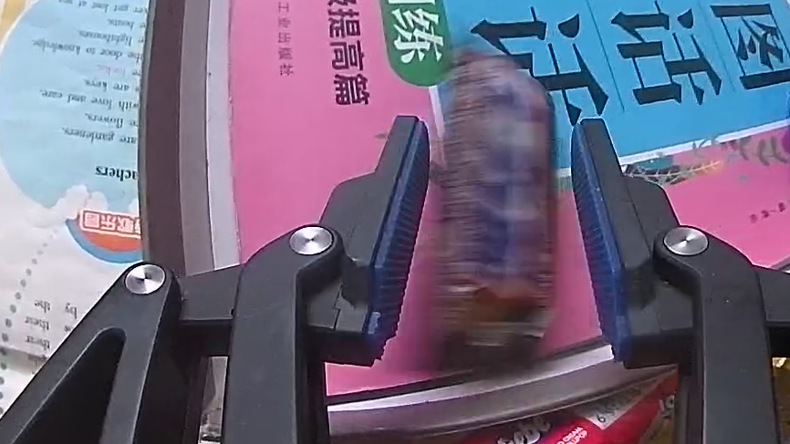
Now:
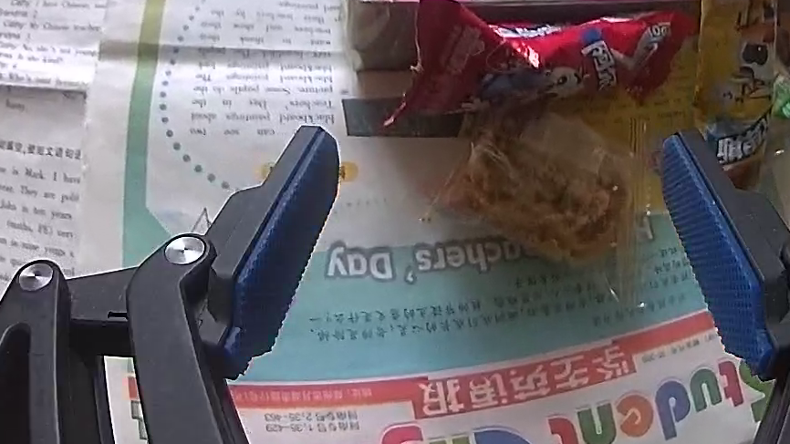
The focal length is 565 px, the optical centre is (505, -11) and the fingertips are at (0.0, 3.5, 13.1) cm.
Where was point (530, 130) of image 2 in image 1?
out of view
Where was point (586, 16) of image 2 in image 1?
[565, 422]
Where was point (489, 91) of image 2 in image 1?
out of view
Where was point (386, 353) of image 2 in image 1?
out of view
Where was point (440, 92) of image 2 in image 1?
out of view
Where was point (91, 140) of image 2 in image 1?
out of view
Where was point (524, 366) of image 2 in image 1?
out of view
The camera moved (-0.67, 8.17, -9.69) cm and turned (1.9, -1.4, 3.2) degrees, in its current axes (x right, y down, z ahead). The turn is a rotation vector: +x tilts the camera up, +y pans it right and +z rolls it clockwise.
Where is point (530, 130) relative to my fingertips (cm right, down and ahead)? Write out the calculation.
Same point in image 1: out of view, so can't triangulate
Depth by eye ≈ 16.6 cm
Right of the camera ≈ 0.8 cm
Down from the camera ≈ 4.3 cm
Offset = (right, down, depth) - fingertips = (0.8, 4.3, 16.6) - (0.0, 3.5, 13.1) = (0.8, 0.8, 3.5) cm
Is that point where the fingertips would close? no
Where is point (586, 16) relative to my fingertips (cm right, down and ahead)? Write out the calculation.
Same point in image 1: (565, 422)
Lens distortion: too large to triangulate
Depth by eye ≈ 18.9 cm
Right of the camera = (x - centre x) · depth / focal length = (586 - 505) · 18.9 / 565 = 2.7 cm
Down from the camera = (y - centre y) · depth / focal length = (16 - (-11)) · 18.9 / 565 = 0.9 cm
Offset = (right, down, depth) - fingertips = (2.7, 0.9, 18.9) - (0.0, 3.5, 13.1) = (2.7, -2.6, 5.8) cm
Is that point where the fingertips would close? no
